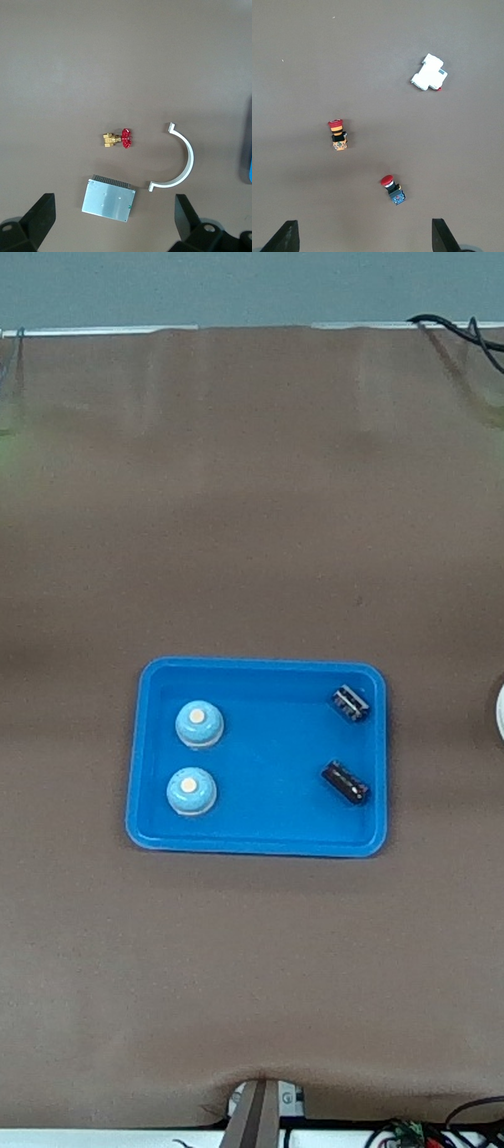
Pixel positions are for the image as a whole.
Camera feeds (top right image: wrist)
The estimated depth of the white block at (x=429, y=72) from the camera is 21 inches.
